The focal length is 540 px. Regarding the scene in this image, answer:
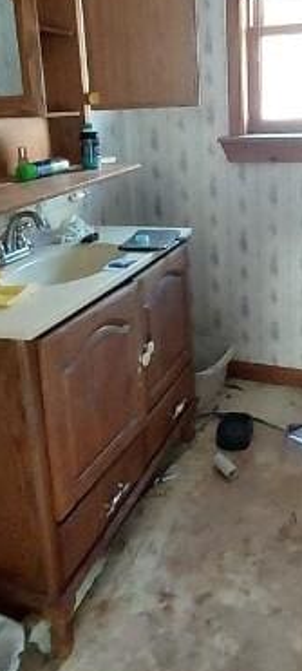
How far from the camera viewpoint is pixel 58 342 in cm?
126

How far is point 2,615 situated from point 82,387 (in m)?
0.53

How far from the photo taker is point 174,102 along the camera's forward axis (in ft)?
6.29

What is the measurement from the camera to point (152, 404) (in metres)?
1.83

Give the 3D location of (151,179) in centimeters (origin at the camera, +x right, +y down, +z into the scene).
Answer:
(0, -73, 243)

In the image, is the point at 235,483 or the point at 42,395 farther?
the point at 235,483

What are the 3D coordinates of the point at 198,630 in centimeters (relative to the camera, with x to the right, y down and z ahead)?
(13, 70, 156)

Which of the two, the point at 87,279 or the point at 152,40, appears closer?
the point at 87,279

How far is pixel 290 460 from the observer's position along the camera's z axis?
83.2 inches

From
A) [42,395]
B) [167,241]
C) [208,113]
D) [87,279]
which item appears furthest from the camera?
[208,113]

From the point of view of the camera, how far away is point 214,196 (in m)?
2.34

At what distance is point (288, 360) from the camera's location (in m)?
2.52

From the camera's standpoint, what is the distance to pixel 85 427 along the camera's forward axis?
1.44m

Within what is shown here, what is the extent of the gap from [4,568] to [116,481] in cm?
33

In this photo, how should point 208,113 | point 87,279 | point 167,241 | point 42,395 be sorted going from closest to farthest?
1. point 42,395
2. point 87,279
3. point 167,241
4. point 208,113

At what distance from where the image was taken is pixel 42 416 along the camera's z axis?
128 centimetres

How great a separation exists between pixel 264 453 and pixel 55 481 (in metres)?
1.03

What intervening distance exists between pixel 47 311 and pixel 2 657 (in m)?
0.74

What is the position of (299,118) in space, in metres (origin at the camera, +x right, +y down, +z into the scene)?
(0.63, -0.92, 2.12)

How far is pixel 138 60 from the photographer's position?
6.21 feet

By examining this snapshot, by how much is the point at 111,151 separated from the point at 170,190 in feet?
1.08

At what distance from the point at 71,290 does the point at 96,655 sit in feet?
2.85
